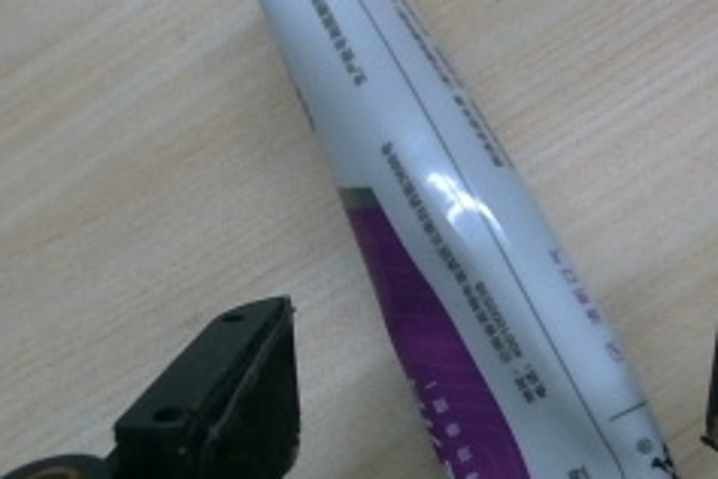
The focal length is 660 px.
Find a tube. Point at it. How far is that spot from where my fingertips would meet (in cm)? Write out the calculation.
Where the fingertips would meet: pixel (510, 335), depth ≈ 11.4 cm
Tube: pixel (549, 447), depth ≈ 9.4 cm
Ahead = object depth - fingertip depth = 9.4 - 11.4 = -2.0 cm
Right of the fingertips ≈ 0.4 cm
Down from the fingertips ≈ 1.5 cm
Total distance = √(ahead² + right² + down²) = √((-2.0)² + 0.4² + 1.5²) = 2.5 cm
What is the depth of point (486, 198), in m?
0.097
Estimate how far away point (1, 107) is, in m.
0.149
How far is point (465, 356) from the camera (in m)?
0.099
